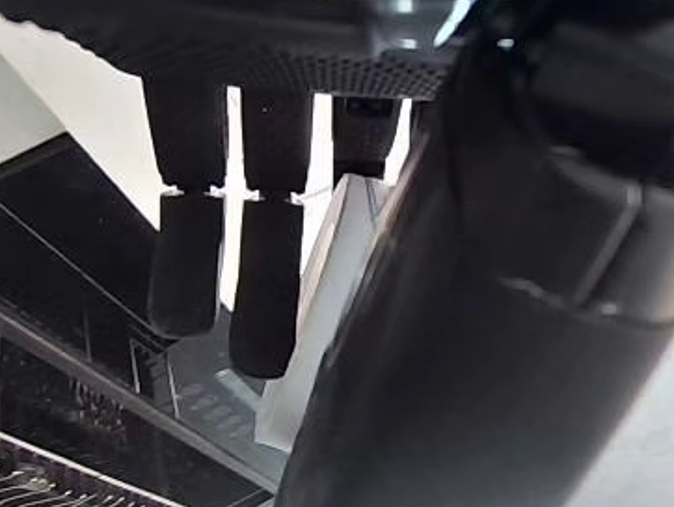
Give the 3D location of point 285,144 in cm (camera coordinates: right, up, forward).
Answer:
(-1.2, 2.7, 13.9)

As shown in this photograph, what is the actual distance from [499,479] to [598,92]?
4.7cm

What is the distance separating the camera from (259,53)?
7.5 cm

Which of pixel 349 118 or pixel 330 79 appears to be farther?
pixel 349 118

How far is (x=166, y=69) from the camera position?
85 millimetres

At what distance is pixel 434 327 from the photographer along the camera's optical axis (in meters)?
0.062

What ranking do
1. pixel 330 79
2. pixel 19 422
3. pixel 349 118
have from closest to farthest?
pixel 330 79
pixel 349 118
pixel 19 422

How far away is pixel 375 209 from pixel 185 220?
0.053 meters

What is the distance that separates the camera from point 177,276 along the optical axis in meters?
0.155

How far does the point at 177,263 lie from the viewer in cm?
15.5

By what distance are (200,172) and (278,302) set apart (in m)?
0.040

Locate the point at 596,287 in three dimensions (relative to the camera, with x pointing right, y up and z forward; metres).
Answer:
(0.026, -0.003, 0.055)

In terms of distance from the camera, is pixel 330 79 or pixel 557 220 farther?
pixel 330 79

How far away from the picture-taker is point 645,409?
0.145 metres

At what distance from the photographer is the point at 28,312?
1.296 feet

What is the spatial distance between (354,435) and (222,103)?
88mm

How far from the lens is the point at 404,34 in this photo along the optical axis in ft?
0.194

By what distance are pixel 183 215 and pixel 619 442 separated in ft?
0.426

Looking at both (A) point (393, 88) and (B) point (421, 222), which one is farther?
(A) point (393, 88)

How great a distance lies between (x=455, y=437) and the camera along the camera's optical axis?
67 millimetres

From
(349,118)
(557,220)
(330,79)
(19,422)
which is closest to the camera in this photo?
(557,220)

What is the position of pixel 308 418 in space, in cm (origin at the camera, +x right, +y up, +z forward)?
(-0.4, -2.5, 8.6)
